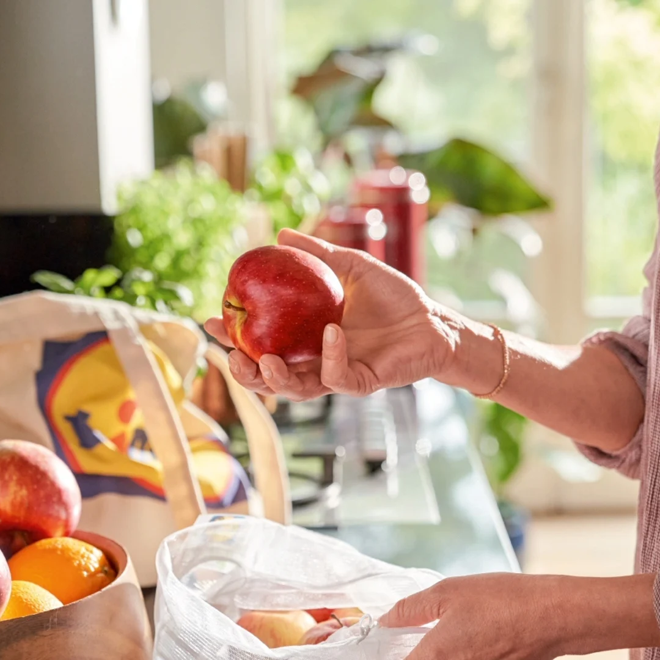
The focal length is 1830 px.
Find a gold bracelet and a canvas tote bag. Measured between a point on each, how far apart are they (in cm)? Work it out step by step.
Gold bracelet: at (503, 364), depth ≈ 139.3 cm
Canvas tote bag: at (84, 418), depth ≈ 148.0 cm
Difference across the image ≈ 33.3 cm
Depth difference = 148.0 - 139.3 = 8.7 cm
Straight-line distance = √(difference across the image² + depth difference²) = √(33.3² + 8.7²) = 34.4 cm
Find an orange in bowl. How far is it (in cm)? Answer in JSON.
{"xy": [63, 568], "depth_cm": 120.9}
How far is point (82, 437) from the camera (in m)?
1.475
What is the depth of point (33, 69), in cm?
207.7
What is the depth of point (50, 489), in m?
1.266
